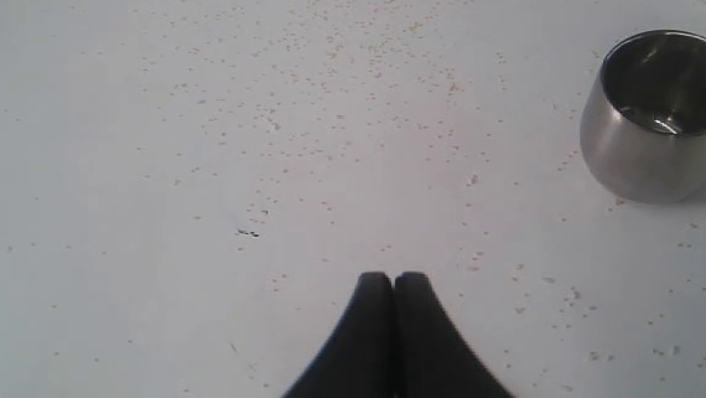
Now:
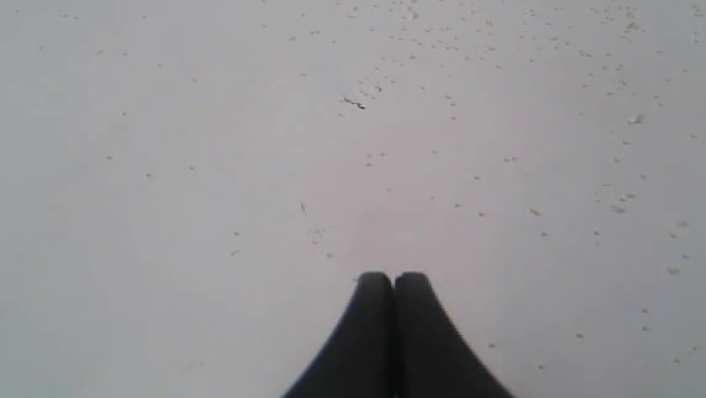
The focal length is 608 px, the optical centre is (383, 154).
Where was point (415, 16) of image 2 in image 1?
[277, 127]
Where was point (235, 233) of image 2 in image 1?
[186, 391]
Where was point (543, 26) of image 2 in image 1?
[384, 107]
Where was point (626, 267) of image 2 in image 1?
[487, 318]
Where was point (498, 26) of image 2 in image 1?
[348, 118]
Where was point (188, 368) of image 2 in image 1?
out of view
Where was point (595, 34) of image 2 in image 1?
[426, 103]
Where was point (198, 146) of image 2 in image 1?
[129, 318]
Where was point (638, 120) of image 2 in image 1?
[473, 181]
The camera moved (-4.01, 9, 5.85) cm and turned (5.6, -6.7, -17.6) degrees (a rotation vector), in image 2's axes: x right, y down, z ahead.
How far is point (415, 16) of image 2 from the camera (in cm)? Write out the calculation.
Match in image 1: (277, 127)
Lens distortion: small
Without the rotation = (277, 127) rotated by (-5.6, 6.7, 17.6) degrees = (352, 166)
Disparity in y = 166 − 16 = 150 px
Pixels from centre = 166 − 154 = 12 px
Depth = (focal length × move down − pixels from centre × move ahead) ÷ disparity = (608 × 9 − 12 × 5.85) ÷ 150 = (5472 − 70.2) ÷ 150 = 5401.8 ÷ 150 = 36.0 cm
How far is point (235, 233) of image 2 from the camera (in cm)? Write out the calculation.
Match in image 1: (186, 391)
Lens distortion: small
Without the rotation = (186, 391) rotated by (-5.6, 6.7, 17.6) degrees = (184, 390)
Disparity in y = 390 − 233 = 157 px
Pixels from centre = 390 − 154 = 236 px
Depth = (focal length × move down − pixels from centre × move ahead) ÷ disparity = (608 × 9 − 236 × 5.85) ÷ 157 = (5472 − 1380.6) ÷ 157 = 4091.4 ÷ 157 = 26.1 cm
